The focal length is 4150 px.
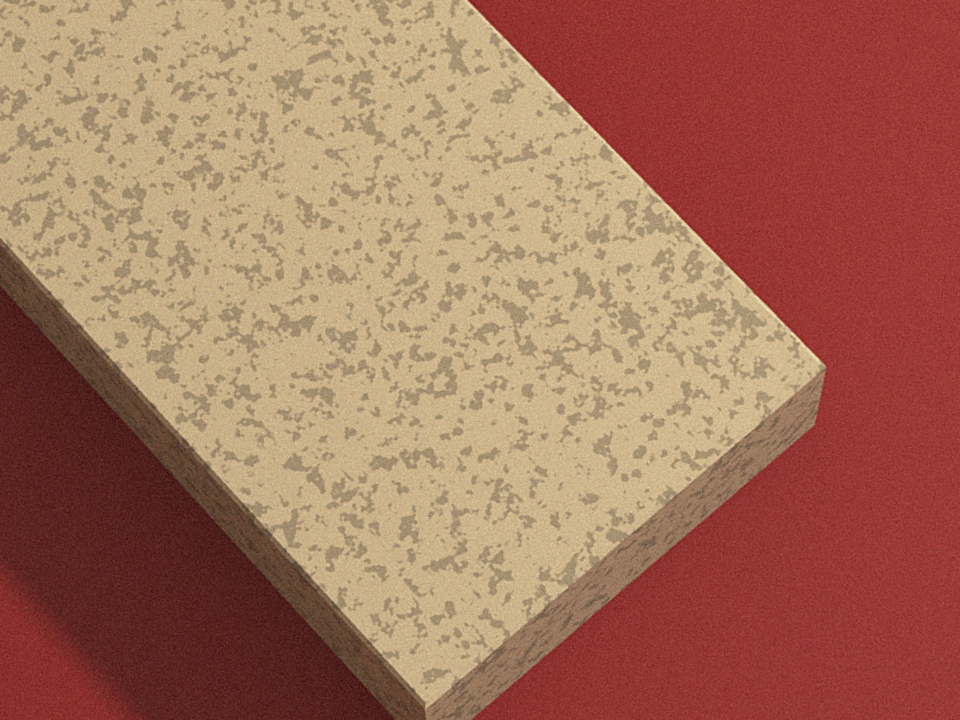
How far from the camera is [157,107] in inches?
30.74

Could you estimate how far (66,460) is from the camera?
792 millimetres

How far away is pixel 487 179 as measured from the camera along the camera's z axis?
775 millimetres

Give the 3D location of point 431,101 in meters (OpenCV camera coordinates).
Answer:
(-0.009, -0.049, 0.781)

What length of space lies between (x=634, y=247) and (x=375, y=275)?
4.8 centimetres

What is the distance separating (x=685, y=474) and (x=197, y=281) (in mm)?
97

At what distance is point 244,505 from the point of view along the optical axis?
29.65 inches

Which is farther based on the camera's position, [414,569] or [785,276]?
[785,276]

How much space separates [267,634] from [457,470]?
5.3 cm

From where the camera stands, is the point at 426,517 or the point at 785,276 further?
the point at 785,276

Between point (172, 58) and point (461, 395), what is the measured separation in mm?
87

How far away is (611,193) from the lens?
30.47 inches

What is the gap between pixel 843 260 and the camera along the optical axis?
80.5 centimetres

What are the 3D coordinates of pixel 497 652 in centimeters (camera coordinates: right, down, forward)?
(0.3, 5.3, 74.7)

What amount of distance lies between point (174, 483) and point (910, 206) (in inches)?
6.03

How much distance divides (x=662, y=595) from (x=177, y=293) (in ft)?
0.353

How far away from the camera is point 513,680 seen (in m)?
0.773

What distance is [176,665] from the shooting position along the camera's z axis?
0.777 metres

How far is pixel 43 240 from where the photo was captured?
2.531 ft

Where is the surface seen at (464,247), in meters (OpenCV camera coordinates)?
(-0.003, -0.021, 0.770)
